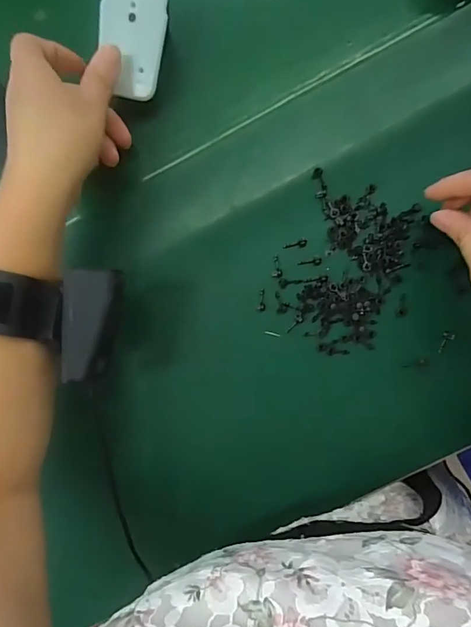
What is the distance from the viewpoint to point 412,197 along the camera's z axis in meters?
0.318

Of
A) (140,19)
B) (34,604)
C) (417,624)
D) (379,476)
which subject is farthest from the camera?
(379,476)

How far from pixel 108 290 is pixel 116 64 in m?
0.155

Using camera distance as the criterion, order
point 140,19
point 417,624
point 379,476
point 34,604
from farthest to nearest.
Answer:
point 379,476
point 140,19
point 34,604
point 417,624

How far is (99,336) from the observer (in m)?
0.241

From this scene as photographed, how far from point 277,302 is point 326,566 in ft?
0.605

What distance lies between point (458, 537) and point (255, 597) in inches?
9.10

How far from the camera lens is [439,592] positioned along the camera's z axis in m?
0.173

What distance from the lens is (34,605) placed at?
19.9 centimetres

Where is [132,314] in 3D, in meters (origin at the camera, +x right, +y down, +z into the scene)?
(-0.078, 0.001, 0.307)

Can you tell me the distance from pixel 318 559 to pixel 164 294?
20.5cm

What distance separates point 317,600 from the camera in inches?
7.00

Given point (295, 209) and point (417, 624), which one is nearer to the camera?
point (417, 624)

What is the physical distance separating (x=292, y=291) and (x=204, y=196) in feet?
0.321

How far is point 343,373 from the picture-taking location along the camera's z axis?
0.323 meters

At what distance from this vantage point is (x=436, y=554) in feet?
0.664

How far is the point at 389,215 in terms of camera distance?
0.319 m

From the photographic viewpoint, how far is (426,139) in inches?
12.35

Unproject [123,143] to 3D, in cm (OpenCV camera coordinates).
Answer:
(-8.1, -12.2, 30.3)

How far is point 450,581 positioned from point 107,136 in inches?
12.95

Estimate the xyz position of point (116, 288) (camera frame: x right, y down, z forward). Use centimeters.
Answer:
(-7.1, -1.5, 24.3)

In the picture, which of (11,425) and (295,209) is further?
(295,209)

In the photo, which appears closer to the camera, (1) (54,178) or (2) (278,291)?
(1) (54,178)
